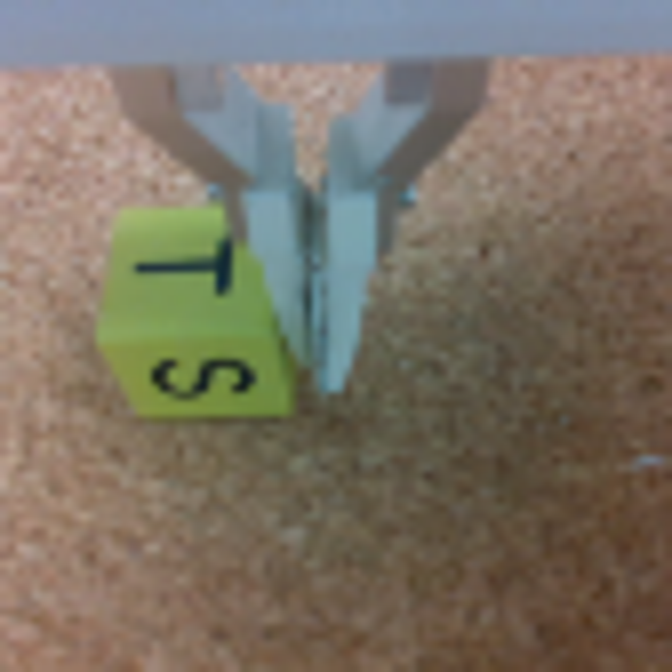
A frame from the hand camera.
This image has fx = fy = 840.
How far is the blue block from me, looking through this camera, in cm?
can't see any blue block
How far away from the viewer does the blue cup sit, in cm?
can't see any blue cup
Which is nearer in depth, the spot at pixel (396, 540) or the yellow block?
the spot at pixel (396, 540)
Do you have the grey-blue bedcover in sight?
no
